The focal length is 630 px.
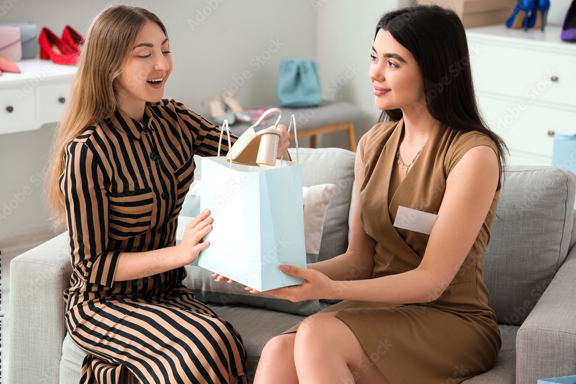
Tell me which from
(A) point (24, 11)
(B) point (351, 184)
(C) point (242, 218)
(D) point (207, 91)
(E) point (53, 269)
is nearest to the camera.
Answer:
(C) point (242, 218)

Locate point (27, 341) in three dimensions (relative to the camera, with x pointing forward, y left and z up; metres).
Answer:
(1.79, 0.74, -0.42)

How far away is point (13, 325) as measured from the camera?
5.92ft

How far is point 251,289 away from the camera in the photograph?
150 cm

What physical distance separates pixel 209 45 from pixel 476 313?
2916mm

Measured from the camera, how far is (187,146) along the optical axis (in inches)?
68.4

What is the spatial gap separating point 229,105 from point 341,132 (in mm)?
949

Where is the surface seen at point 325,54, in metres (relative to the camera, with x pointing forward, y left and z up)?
(4.55, -0.27, 0.99)

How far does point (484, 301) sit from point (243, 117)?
2.39m

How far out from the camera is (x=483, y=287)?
1.62 meters

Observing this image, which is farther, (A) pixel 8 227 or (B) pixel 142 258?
(A) pixel 8 227

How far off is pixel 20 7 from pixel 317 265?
2371mm

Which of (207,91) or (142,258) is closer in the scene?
(142,258)

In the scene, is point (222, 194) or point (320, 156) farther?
point (320, 156)

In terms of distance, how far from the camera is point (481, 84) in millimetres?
3795

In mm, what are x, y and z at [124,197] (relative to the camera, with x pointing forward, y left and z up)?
(1569, 406, -15)

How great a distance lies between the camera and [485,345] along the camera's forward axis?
1.53 metres

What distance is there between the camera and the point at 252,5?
4.18m

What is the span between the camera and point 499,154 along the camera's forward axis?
153cm

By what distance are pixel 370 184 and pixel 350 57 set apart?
9.24 ft

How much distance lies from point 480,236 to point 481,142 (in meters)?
0.24

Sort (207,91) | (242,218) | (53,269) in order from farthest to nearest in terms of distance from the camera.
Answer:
(207,91)
(53,269)
(242,218)

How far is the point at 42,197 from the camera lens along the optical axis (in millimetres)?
3508
